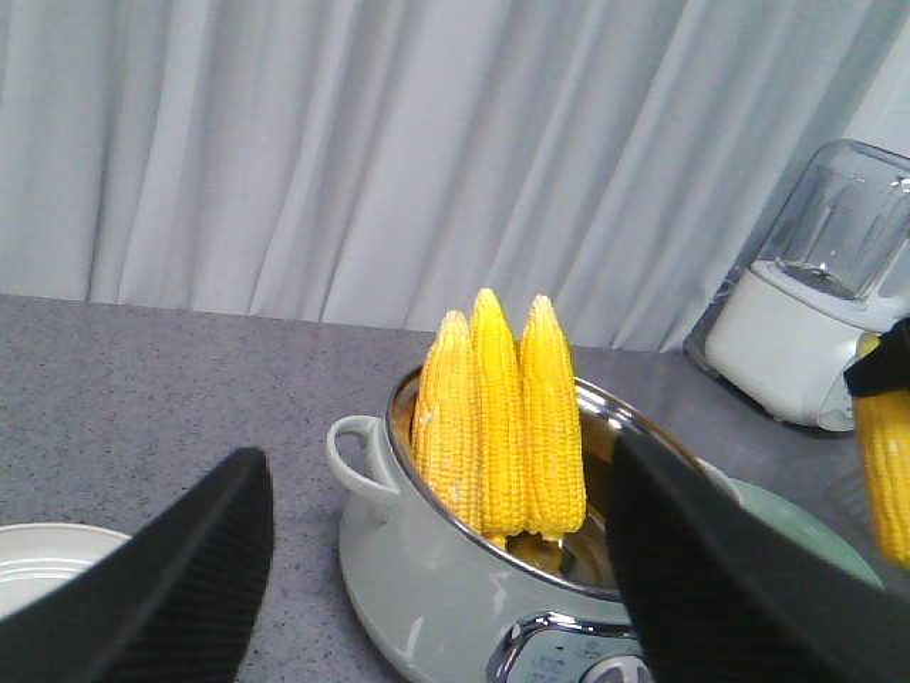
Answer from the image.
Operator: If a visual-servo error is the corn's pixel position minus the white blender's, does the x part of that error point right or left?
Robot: left
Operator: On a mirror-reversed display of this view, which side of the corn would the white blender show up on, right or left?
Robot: left
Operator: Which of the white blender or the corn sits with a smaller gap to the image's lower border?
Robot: the corn
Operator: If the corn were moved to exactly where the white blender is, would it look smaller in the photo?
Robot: yes
